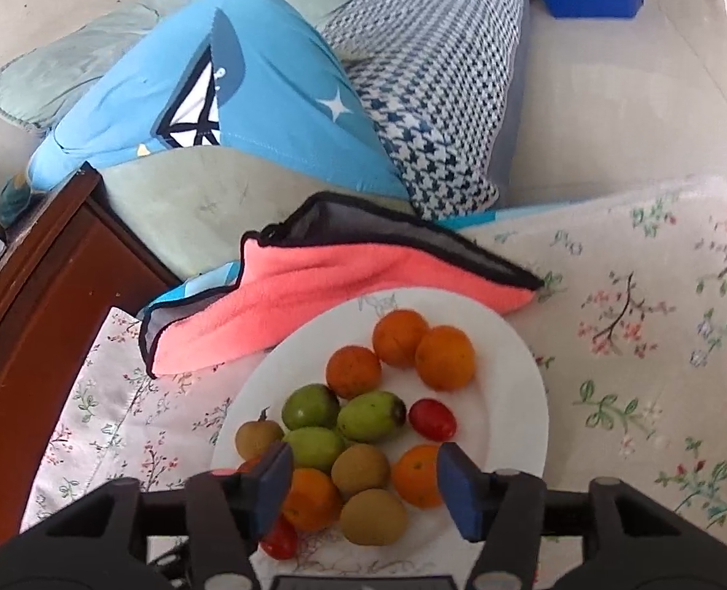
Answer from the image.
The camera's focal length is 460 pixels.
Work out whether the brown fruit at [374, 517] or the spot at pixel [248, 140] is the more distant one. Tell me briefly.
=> The spot at pixel [248, 140] is further away.
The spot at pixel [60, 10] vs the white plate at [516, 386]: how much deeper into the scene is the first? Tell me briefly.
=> Close to 47 cm.
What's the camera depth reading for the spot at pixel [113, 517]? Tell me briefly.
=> 6 cm, roughly.
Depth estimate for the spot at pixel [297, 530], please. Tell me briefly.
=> About 22 cm from the camera.
